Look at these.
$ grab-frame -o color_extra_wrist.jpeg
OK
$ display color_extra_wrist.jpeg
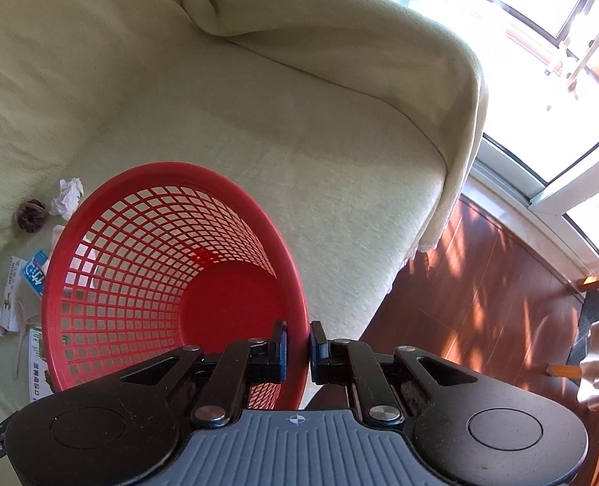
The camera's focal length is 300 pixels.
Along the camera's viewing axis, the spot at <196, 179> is 15.1 cm out.
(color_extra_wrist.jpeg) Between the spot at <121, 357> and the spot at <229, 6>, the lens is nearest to the spot at <121, 357>.
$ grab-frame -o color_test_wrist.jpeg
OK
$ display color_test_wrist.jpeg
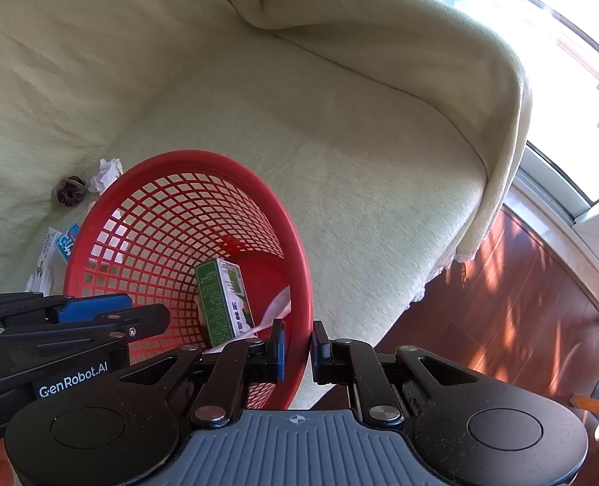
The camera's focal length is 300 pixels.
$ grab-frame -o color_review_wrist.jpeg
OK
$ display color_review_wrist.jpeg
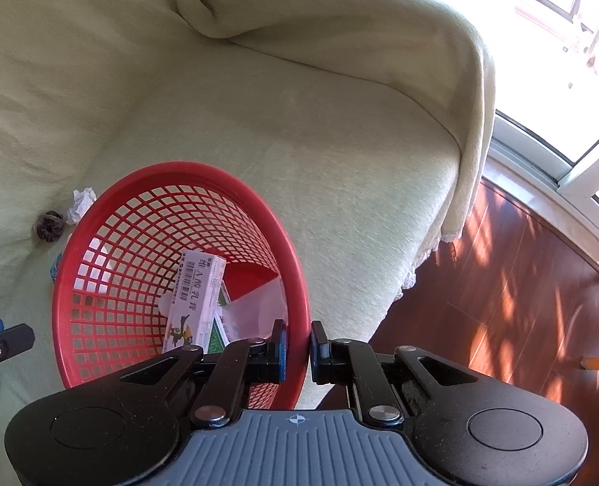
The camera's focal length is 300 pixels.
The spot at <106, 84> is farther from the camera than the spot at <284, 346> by 30.1 cm.
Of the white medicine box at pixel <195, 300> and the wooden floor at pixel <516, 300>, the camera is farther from the wooden floor.
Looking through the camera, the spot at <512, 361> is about 60.5 cm away.
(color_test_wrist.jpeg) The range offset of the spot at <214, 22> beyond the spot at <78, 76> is 13.6 cm.
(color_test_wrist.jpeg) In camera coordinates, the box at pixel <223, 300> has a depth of 28.6 cm.
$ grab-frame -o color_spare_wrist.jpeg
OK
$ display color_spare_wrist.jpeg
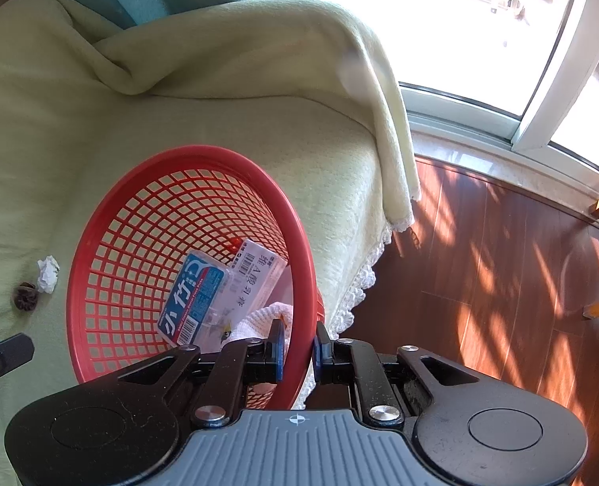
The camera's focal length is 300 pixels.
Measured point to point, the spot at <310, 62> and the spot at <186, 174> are 30.8 cm apart.
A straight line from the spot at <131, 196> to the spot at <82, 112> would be 52.1 cm long.
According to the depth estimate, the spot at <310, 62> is 37.7 cm from the camera.
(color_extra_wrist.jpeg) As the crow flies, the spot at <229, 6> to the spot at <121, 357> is 58.5 cm.
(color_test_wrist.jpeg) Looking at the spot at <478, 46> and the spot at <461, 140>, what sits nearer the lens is the spot at <478, 46>.
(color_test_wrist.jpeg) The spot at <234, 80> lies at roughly 47.4 cm from the camera.
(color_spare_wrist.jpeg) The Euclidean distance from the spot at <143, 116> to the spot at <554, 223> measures 112.9 cm.
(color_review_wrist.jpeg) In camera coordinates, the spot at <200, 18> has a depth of 45.5 cm.
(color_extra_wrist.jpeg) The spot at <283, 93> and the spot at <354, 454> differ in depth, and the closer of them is the spot at <354, 454>.
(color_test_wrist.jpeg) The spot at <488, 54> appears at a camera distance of 26.5 cm.
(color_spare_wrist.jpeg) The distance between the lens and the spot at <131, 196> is 18.2 cm.
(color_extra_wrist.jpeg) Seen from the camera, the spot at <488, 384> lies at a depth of 5.9 cm.
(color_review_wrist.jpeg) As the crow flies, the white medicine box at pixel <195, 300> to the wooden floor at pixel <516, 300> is 81.0 cm.
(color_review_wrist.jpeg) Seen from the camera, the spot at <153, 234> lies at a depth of 22.8 cm.
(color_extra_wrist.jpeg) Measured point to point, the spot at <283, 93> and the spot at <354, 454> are 50.0 cm apart.
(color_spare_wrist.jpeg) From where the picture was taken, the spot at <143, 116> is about 51.9 cm away.
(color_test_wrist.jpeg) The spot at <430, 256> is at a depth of 35.9 cm.
